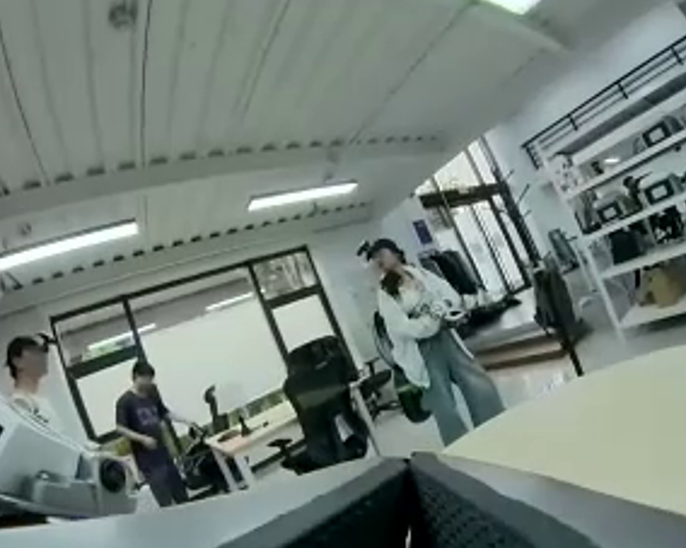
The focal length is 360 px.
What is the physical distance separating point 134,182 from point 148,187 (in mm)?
122

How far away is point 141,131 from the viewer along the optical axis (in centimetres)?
246.3

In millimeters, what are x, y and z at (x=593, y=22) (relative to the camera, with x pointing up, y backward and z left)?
(2465, -2577, -2294)

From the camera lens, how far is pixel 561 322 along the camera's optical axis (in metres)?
2.25

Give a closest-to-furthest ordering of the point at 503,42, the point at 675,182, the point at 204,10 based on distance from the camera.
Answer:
the point at 204,10 < the point at 675,182 < the point at 503,42

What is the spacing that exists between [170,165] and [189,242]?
1.94 m

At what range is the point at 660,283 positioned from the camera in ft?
7.85

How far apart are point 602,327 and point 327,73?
12.456 feet

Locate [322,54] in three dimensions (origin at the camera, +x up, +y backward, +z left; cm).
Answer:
(157.5, -242.8, 18.8)

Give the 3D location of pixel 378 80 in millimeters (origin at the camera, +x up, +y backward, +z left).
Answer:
(1687, -2968, -264)

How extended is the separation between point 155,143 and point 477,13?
2.54 m

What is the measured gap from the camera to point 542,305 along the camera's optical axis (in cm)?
241.3

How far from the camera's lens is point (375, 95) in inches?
124.75

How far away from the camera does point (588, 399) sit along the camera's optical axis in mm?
702

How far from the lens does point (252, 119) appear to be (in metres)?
2.89

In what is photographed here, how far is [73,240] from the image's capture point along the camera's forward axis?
106.52 inches

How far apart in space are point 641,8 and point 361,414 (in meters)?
4.26

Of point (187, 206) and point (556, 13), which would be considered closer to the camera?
point (556, 13)

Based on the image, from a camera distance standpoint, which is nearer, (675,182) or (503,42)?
(675,182)

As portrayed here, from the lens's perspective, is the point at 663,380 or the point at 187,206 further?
the point at 187,206

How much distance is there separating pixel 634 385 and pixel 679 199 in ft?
8.42

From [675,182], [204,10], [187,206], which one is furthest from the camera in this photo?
[187,206]

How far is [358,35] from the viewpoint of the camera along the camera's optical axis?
2.34 m
